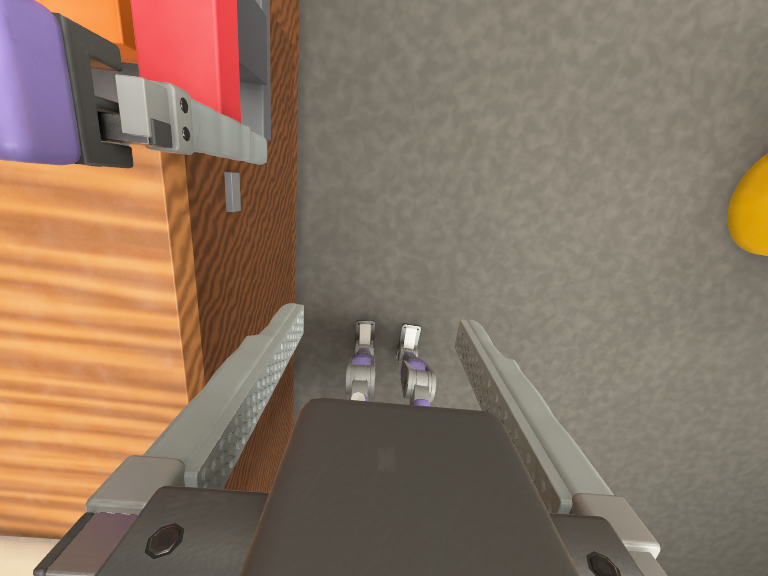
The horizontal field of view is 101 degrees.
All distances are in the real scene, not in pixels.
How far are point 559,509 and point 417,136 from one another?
125.5cm

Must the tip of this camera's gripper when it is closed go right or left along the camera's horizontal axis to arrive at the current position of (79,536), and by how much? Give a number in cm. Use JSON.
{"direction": "left", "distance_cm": 5.0}

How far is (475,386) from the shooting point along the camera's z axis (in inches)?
5.24

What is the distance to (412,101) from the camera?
112.9 cm

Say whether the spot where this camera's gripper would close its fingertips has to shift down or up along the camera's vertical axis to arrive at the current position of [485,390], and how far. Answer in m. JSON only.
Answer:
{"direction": "down", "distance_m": 0.019}

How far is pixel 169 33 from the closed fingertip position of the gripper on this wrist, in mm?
203

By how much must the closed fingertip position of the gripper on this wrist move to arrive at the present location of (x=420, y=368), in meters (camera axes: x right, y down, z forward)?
(0.132, 0.267, 0.958)

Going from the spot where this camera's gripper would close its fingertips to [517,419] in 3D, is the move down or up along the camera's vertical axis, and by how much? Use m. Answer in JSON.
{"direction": "down", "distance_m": 0.020}

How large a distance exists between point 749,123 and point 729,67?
0.725ft

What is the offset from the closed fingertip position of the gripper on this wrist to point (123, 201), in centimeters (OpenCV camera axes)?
(-31.8, -12.6, 22.0)

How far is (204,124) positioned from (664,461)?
2.397 m

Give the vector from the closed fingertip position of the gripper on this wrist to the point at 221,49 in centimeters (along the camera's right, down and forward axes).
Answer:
(-9.3, -15.9, 1.7)

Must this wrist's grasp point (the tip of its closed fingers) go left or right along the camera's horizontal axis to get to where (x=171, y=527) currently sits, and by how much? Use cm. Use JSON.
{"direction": "left", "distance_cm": 3.1}

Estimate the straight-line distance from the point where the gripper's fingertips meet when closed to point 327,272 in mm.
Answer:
1190

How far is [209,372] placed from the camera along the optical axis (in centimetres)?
65.9

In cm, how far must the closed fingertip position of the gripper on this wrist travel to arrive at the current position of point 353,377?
86.4

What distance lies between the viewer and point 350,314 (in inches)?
54.79

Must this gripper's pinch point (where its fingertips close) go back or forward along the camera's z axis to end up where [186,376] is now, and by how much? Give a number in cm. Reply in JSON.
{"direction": "forward", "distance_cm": 30.4}

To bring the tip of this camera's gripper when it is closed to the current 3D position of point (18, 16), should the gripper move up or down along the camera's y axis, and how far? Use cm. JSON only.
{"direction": "up", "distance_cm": 8.4}

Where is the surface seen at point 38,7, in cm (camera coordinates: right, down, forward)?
(-8.7, -7.0, 7.9)
